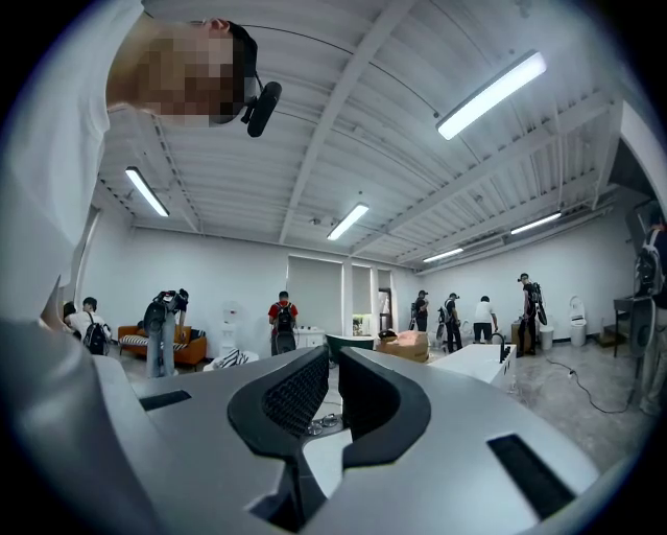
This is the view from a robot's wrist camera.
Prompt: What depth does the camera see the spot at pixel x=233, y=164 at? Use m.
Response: It's 1.608 m away.

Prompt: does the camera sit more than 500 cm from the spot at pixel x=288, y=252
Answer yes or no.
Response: No.

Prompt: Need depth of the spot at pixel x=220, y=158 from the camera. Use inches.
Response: 58.3 in, roughly.

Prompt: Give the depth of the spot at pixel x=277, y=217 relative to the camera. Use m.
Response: Maybe 2.833 m.

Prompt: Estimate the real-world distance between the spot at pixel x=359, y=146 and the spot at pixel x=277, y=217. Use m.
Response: About 1.951 m.

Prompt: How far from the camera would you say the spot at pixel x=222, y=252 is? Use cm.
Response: 294.8 cm or so.

